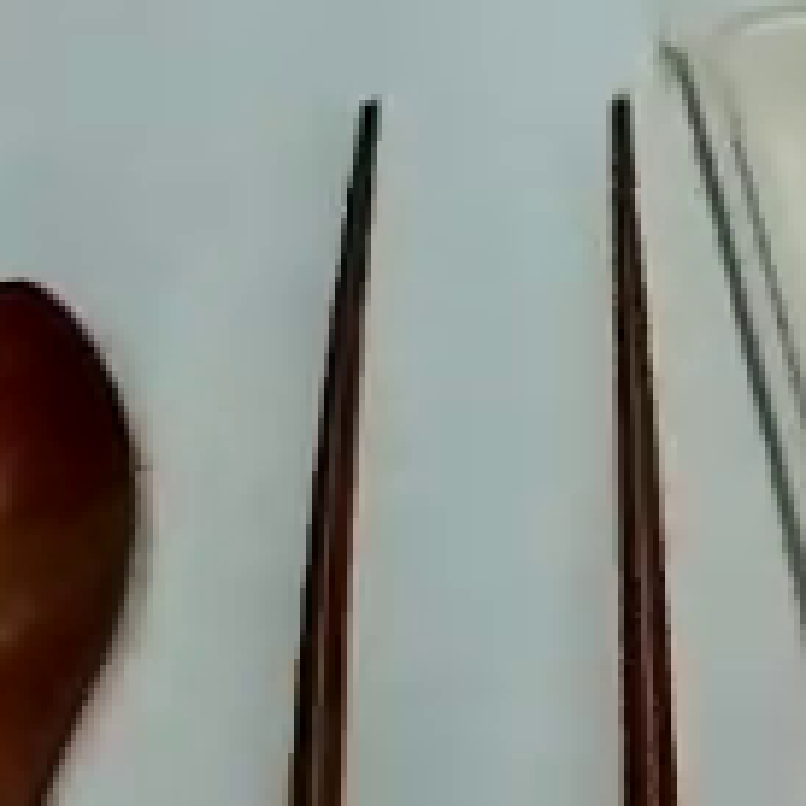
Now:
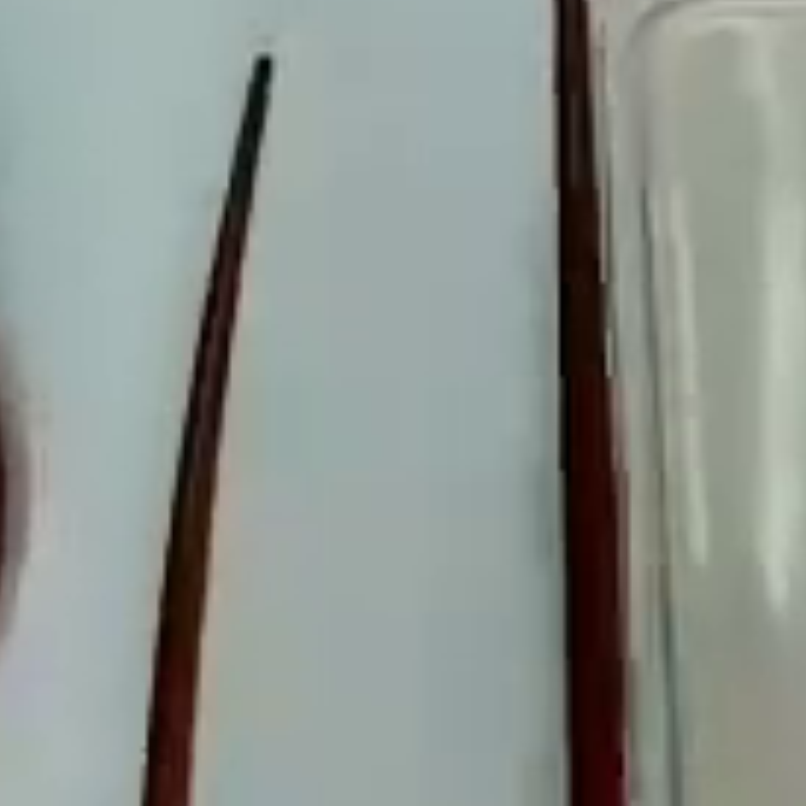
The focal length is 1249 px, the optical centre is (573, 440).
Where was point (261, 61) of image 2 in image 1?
[366, 106]
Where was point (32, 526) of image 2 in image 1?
[151, 554]
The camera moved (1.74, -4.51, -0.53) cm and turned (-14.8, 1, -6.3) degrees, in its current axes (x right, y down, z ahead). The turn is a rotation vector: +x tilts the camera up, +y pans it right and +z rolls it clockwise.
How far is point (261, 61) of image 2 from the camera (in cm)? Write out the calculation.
Match in image 1: (366, 106)
Lens distortion: too large to triangulate
Depth ≈ 17.5 cm
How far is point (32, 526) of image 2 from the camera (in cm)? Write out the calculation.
Match in image 1: (151, 554)
Lens distortion: too large to triangulate
Depth ≈ 16.5 cm
